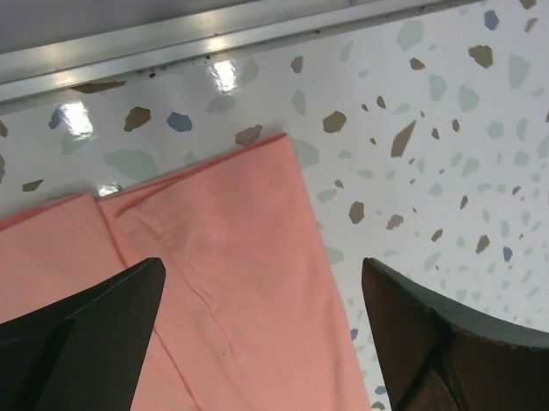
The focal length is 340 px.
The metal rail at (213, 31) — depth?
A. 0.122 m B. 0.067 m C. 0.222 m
C.
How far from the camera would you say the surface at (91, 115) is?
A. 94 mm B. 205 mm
B.
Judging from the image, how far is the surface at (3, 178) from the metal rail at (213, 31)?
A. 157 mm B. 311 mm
A.
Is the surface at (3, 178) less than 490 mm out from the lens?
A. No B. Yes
B.
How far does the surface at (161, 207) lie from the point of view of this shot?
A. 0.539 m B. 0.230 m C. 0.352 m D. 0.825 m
B.
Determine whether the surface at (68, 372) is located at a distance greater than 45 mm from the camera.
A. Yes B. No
A.
